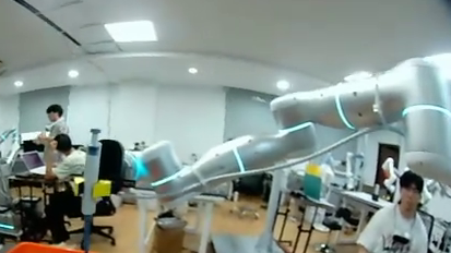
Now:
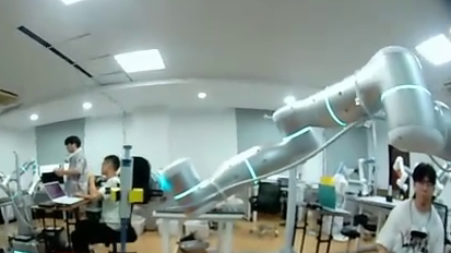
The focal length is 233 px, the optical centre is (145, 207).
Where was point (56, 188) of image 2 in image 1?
[34, 157]
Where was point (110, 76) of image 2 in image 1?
[99, 45]
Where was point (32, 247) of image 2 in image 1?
[7, 218]
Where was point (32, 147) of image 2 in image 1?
[14, 113]
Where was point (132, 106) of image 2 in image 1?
[119, 76]
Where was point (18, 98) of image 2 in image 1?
[2, 65]
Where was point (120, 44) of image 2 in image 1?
[112, 13]
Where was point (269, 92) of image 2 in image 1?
[263, 73]
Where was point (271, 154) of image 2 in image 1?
[264, 146]
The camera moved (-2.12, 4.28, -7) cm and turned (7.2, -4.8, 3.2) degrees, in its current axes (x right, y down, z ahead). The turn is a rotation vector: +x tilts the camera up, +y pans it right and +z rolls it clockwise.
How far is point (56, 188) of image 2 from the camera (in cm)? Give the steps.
Match in image 1: (34, 157)
Lens distortion: too large to triangulate
Depth ≈ 270.9 cm
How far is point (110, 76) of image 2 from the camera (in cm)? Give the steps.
Match in image 1: (99, 45)
Lens distortion: too large to triangulate
Depth ≈ 327.6 cm
